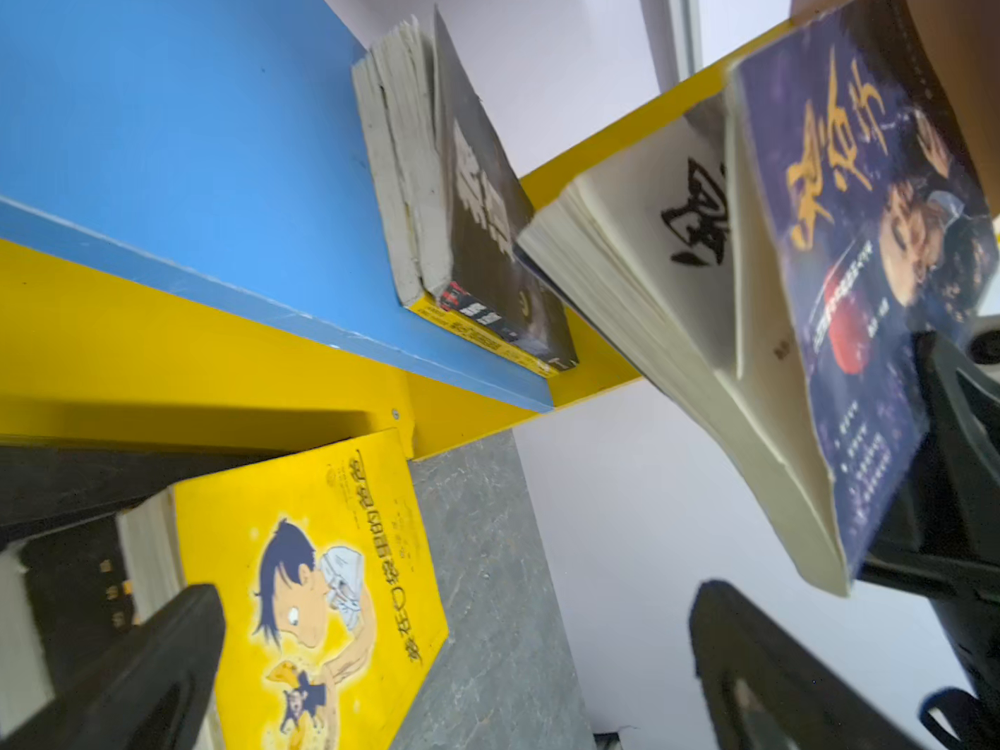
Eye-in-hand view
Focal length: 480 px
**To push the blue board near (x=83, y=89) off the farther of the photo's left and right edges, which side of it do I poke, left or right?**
left

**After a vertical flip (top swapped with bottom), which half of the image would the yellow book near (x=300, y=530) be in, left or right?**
left

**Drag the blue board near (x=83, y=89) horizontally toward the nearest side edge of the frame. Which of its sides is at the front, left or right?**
left

